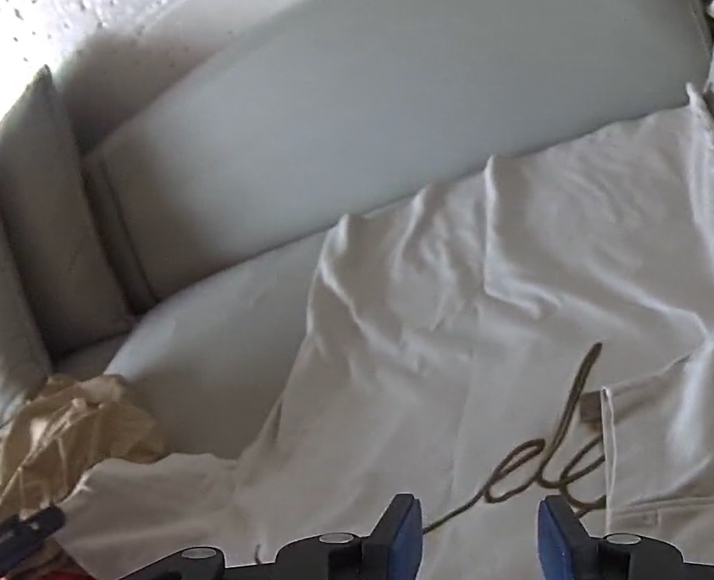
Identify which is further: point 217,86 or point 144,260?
point 144,260

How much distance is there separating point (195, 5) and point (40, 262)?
0.467 metres

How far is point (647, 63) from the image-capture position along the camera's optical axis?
1.727 feet

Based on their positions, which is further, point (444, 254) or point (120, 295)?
point (120, 295)

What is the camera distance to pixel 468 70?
0.622 m

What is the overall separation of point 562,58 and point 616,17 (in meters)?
0.069

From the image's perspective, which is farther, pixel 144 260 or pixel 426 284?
pixel 144 260

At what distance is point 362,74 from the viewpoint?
687 mm

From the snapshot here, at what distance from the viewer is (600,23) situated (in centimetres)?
53.8

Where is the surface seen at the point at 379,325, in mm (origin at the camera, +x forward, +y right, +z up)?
(513, 19, -29)

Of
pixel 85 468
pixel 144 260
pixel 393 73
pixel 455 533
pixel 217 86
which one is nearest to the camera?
pixel 455 533

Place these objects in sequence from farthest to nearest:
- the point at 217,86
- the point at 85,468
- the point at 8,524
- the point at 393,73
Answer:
the point at 217,86 → the point at 393,73 → the point at 85,468 → the point at 8,524

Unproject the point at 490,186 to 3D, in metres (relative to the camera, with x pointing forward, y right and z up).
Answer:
(0.557, 0.118, 0.095)

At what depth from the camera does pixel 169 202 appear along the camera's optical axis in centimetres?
91.0

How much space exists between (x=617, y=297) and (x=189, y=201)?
672 millimetres

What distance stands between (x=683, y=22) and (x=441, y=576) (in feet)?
1.721

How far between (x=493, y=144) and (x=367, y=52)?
0.592 feet

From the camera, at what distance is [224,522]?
39.6 centimetres

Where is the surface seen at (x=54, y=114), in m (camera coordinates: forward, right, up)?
(0.944, -0.514, 0.301)

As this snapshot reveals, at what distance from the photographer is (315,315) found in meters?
0.571

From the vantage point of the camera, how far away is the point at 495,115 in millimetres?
622

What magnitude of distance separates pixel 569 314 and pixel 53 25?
979mm

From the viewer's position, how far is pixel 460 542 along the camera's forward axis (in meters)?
0.288
